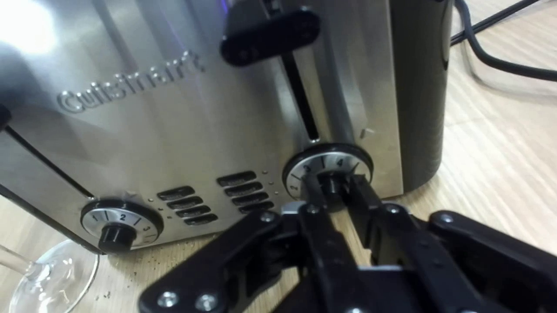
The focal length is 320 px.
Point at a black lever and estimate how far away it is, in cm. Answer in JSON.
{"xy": [263, 35], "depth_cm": 9.1}
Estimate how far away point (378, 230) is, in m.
0.13
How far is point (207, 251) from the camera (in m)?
0.10
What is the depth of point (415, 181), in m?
0.19
